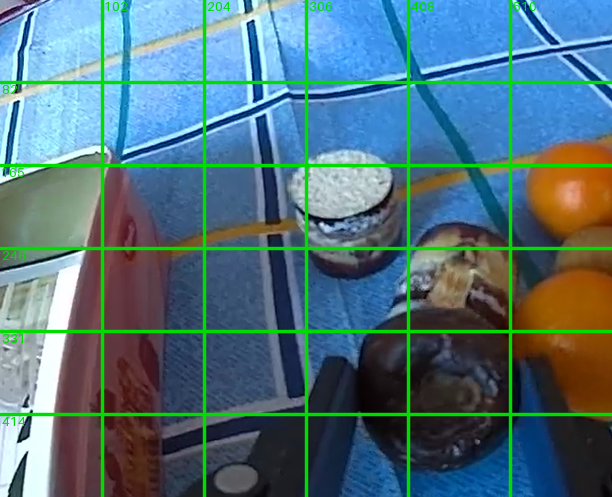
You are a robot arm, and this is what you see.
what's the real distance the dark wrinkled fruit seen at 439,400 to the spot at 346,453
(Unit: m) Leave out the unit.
0.023
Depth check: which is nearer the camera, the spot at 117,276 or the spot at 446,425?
spot at 446,425
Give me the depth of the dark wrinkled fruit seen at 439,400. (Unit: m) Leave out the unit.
0.112
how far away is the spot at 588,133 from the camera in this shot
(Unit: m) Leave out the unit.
0.206
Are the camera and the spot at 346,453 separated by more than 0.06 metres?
yes
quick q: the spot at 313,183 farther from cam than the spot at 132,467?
yes
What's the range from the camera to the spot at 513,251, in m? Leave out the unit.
0.146
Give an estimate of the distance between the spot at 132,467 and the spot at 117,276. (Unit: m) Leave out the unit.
0.055
